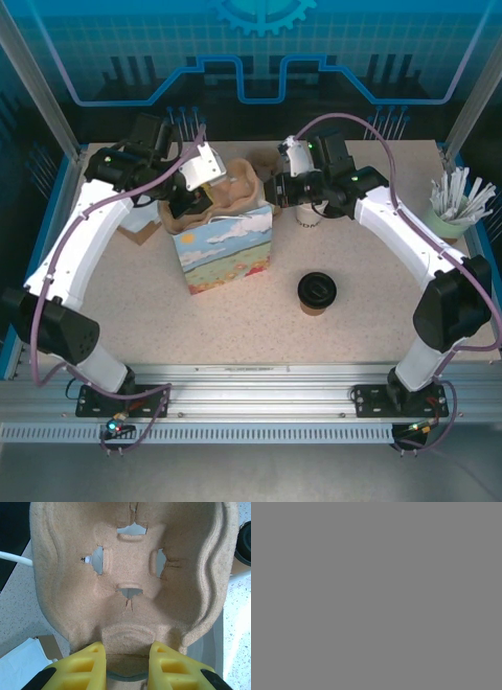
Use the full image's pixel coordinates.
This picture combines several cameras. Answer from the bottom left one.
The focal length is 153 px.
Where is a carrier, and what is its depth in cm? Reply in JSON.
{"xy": [133, 568], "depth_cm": 10.9}
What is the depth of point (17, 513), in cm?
41.6
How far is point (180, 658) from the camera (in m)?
0.070
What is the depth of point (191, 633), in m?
0.085
